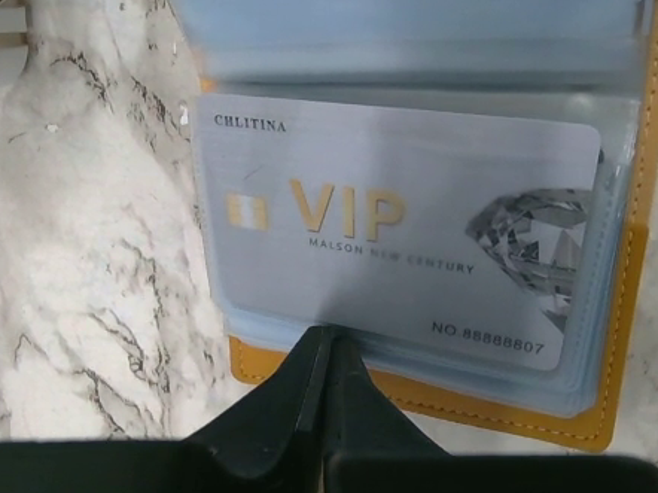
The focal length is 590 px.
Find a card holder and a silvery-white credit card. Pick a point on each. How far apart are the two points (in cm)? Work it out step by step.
Card holder: at (518, 17), depth ~ 11.1 cm
Silvery-white credit card: at (426, 230), depth ~ 12.7 cm
Offset in the image plane ~ 4.3 cm
Depth offset = 12.7 - 11.1 = 1.6 cm
Distance = sqrt(offset in the image plane**2 + depth offset**2) = sqrt(4.3**2 + 1.6**2) = 4.6 cm
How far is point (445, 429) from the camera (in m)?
0.162
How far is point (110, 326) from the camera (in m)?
0.188
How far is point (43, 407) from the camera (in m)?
0.215
